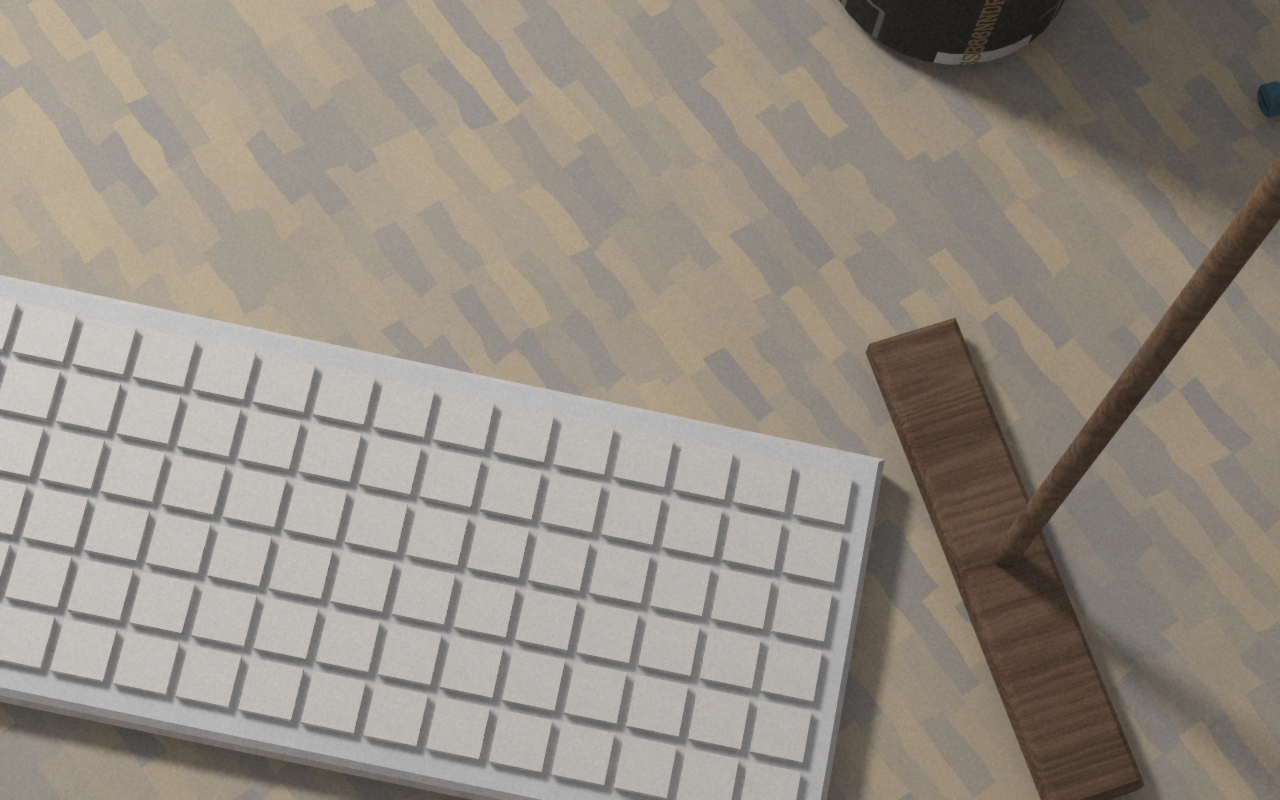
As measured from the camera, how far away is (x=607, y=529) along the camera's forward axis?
79.6cm

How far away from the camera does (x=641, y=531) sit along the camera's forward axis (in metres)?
0.80

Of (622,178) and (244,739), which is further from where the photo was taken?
(622,178)

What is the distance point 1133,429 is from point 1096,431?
0.16 metres

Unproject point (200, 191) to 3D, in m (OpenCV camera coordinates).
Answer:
(-0.143, -0.068, 0.842)

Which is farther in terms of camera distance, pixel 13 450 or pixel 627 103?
pixel 627 103

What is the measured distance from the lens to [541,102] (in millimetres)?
861

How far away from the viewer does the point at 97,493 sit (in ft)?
2.60

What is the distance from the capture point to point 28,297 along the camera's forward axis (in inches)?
31.90

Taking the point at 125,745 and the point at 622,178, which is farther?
the point at 622,178

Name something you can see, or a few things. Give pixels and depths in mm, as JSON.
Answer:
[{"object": "keyboard", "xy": [414, 564], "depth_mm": 791}]

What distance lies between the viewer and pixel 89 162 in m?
0.84

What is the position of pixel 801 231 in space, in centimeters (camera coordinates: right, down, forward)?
(5.3, -5.5, 85.3)

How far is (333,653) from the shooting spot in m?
0.78

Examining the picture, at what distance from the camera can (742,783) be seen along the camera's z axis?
0.78 meters

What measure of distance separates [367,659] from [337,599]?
0.02 metres

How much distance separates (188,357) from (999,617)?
26.4 centimetres

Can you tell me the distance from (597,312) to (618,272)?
0.02 m
